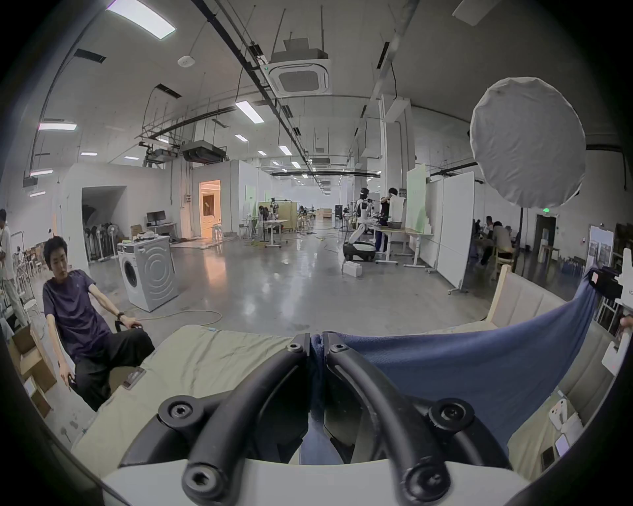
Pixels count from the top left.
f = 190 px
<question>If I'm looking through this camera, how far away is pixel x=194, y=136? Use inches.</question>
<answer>198.4in</answer>
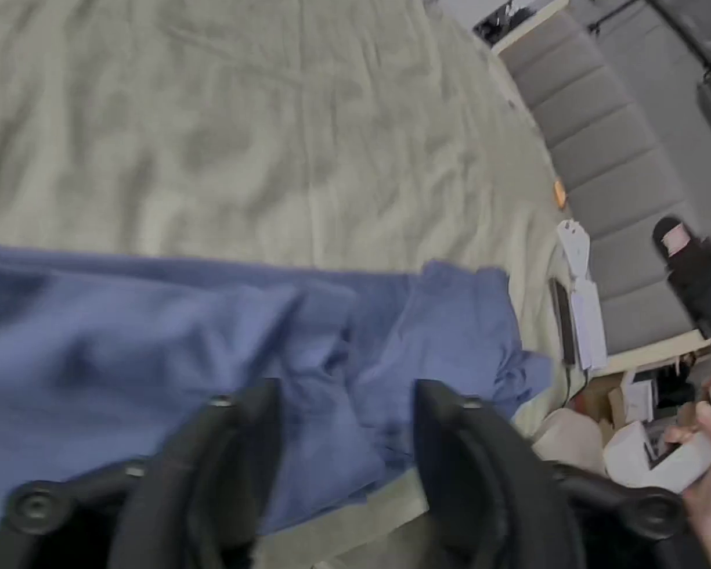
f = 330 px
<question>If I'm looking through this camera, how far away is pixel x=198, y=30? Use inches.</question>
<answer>8.0in</answer>
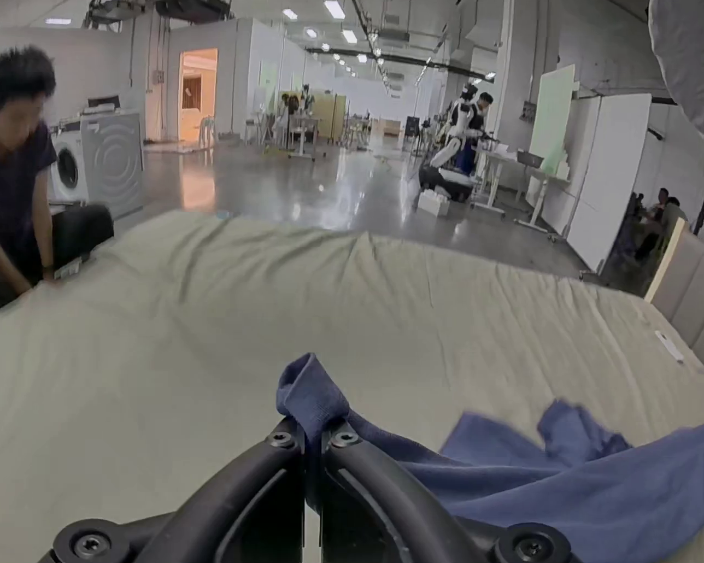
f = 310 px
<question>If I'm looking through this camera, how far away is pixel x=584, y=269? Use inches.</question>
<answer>104.2in</answer>
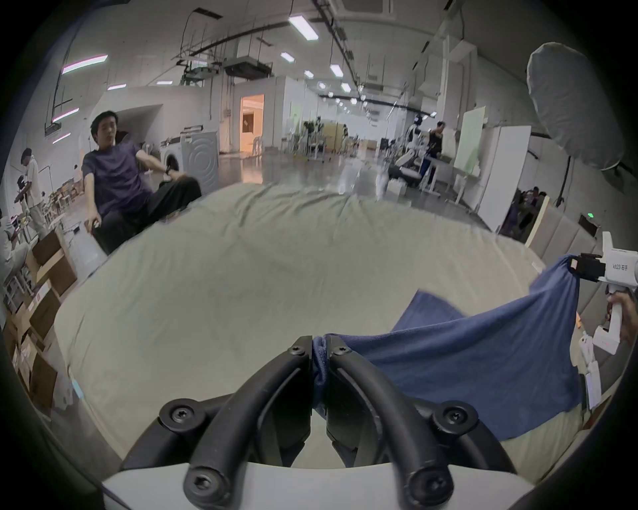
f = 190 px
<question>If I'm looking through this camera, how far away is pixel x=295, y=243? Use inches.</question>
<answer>20.3in</answer>
